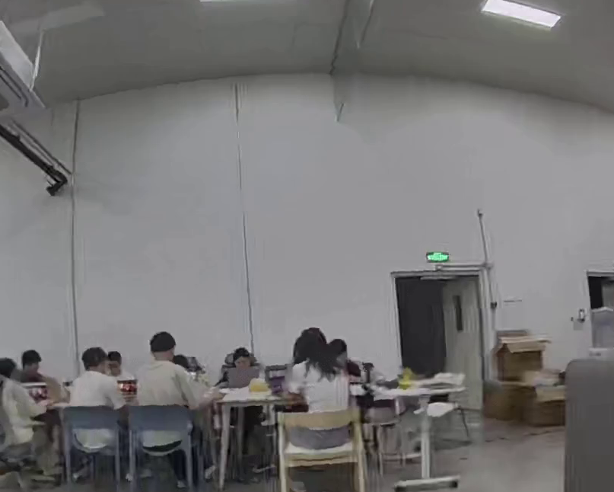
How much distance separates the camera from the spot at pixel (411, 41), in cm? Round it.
Approx. 627 centimetres

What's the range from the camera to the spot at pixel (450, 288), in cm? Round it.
Approx. 699 centimetres

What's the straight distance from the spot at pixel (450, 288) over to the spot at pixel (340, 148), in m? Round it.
Approx. 2.86 metres

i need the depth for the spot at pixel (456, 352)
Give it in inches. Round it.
Approx. 268 inches

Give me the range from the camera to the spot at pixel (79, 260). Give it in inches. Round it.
Approx. 231 inches

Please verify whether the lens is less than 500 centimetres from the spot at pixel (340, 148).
No

